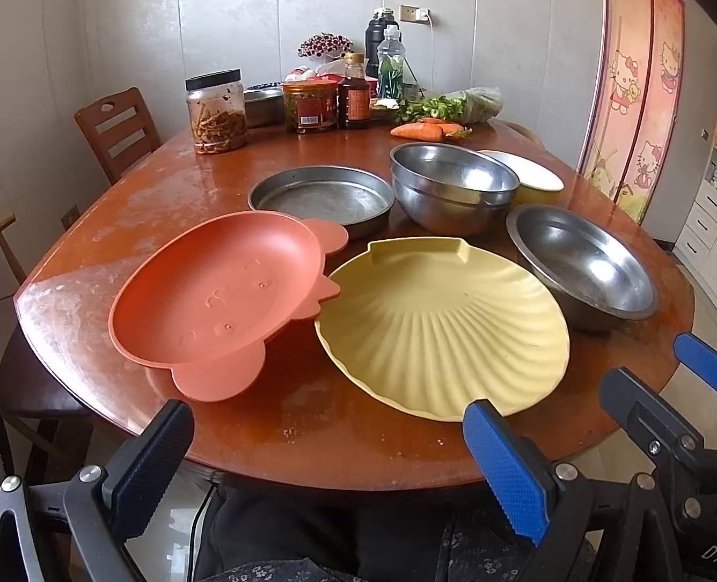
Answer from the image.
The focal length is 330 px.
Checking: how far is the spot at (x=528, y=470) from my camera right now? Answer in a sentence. From the lens, the spot at (x=528, y=470) is about 6.8 centimetres away.
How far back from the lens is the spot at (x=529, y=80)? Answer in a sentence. From where the picture was taken, the spot at (x=529, y=80) is about 115.9 centimetres away.
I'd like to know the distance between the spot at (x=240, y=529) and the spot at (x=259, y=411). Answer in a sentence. The 3D distance between the spot at (x=240, y=529) and the spot at (x=259, y=411) comes to 24.3 centimetres.
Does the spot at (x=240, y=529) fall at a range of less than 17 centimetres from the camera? nope
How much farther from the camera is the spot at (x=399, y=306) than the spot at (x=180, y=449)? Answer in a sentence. Compared with the spot at (x=180, y=449), the spot at (x=399, y=306) is farther from the lens by 12.8 centimetres.
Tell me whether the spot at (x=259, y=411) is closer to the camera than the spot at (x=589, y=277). yep
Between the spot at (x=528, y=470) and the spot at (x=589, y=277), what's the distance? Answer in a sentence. The vector from the spot at (x=528, y=470) to the spot at (x=589, y=277) has a length of 26.5 centimetres.
